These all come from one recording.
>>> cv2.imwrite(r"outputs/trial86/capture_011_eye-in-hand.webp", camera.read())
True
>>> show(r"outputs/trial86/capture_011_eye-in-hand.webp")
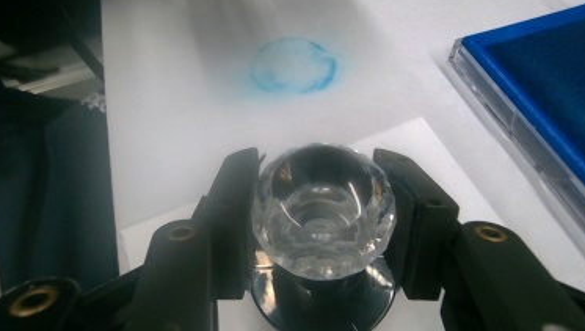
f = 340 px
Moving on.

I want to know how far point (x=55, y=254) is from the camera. 19.4 centimeters
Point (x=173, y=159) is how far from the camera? 16.7 centimeters
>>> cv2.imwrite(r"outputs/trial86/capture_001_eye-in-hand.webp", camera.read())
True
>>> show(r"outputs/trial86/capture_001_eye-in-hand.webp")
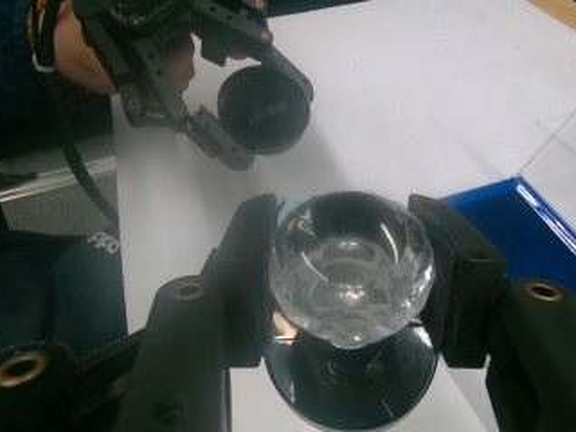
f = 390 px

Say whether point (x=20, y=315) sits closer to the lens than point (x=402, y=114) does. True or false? True
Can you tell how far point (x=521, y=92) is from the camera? 35.0 centimeters
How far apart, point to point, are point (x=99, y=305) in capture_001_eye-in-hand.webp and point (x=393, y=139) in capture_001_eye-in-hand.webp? 25.9 centimeters
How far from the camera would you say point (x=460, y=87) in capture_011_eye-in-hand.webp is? 17.9 centimeters
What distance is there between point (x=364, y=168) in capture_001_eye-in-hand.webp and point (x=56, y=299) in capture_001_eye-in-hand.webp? 24.8 centimeters
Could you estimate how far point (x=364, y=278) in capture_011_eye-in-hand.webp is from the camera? 9.1 centimeters
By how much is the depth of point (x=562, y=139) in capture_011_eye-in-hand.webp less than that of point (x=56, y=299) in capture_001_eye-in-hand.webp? 15.1 centimeters
